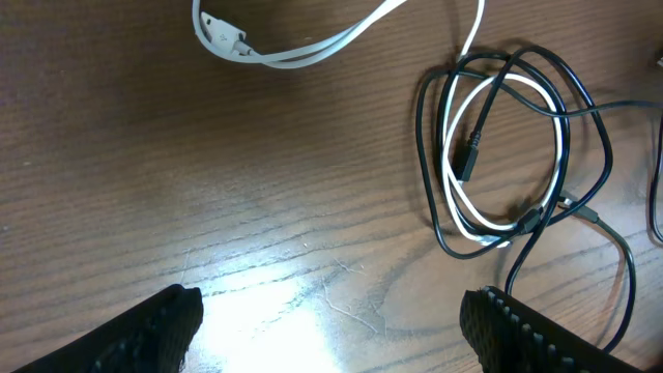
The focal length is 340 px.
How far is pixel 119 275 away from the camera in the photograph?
0.165 metres

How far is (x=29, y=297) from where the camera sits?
0.155 m

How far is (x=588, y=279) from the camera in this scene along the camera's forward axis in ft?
0.863

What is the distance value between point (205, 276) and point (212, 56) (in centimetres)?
11.3

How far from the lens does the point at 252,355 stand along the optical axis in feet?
0.619

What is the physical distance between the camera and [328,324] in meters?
0.201

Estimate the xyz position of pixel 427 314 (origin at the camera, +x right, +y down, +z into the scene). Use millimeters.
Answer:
(61, 84, 221)

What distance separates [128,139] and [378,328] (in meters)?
0.177

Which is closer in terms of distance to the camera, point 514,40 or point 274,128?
point 274,128

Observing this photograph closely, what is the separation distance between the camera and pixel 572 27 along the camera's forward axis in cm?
23.5

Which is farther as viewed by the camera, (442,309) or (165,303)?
(442,309)

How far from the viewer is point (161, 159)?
0.543 feet

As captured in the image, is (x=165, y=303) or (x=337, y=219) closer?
(x=165, y=303)

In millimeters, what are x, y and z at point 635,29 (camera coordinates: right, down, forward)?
(228, -119, 253)

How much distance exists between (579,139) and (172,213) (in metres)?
0.279

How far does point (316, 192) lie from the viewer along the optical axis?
7.51 inches

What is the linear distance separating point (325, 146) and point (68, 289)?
145mm

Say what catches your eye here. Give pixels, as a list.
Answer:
- white cable (224, 26)
- knotted cables (468, 155)
